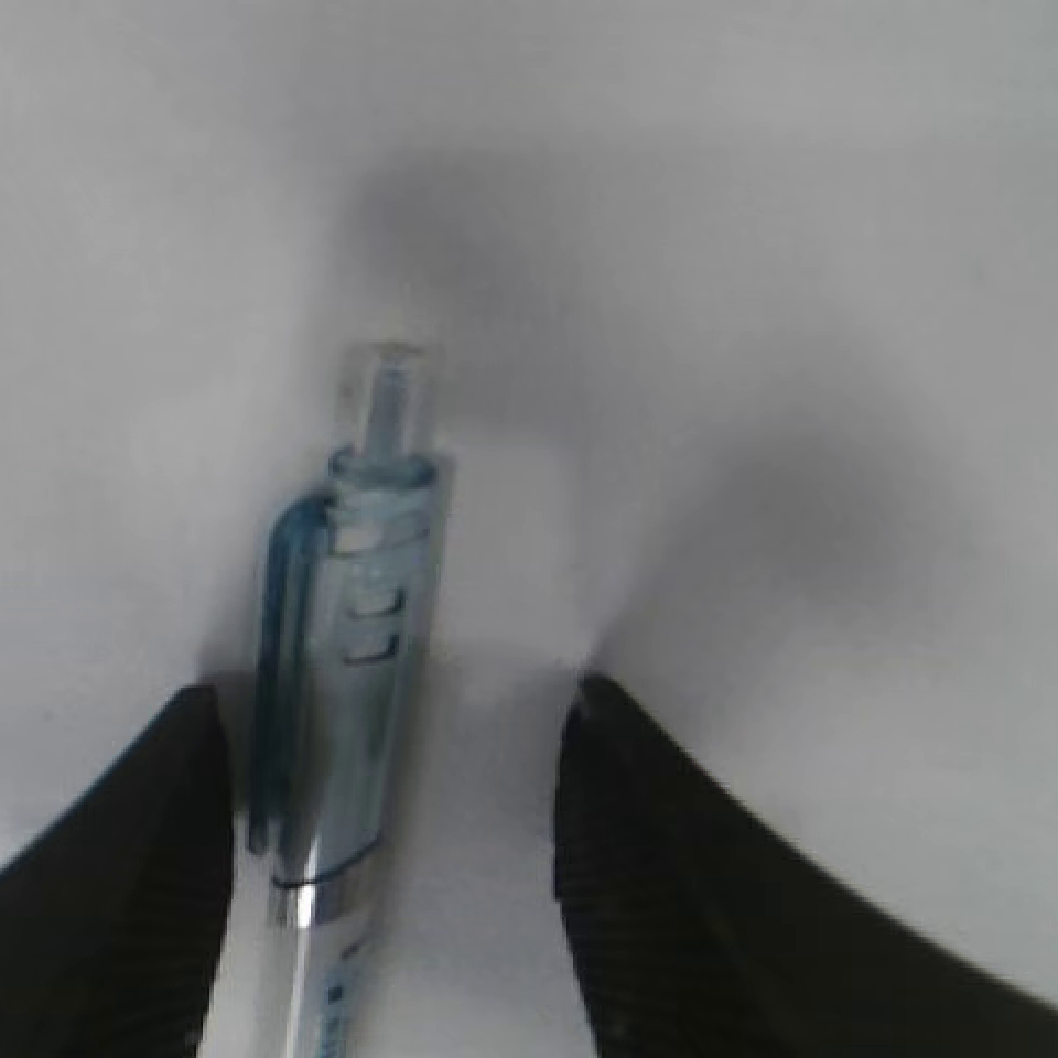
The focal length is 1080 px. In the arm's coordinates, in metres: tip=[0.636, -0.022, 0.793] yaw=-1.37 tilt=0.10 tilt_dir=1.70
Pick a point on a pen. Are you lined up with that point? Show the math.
Pen: pixel (351, 642)
Spot straight below the gripper: (389, 713)
Offset right in the image ≈ -0.003 m
Offset up in the image ≈ 0.016 m
Image right, in the arm's axes = (cos(yaw), sin(yaw)) = (cos(-1.37), sin(-1.37)) = (0.199, -0.980)
Image up, in the arm's axes = (-sin(yaw), cos(yaw)) = (0.980, 0.199)
Move = offset right × image right + offset up × image up = -0.003 × (0.199, -0.980) + 0.016 × (0.980, 0.199) = (0.015, 0.006) m
New position = tip + move = (0.636, -0.022) + (0.015, 0.006) = (0.651, -0.016) m
Distance to move = √(0.015² + 0.006²) = 0.016 m
Lined up (within 0.02 m)? 0.016 < 0.02, so yes
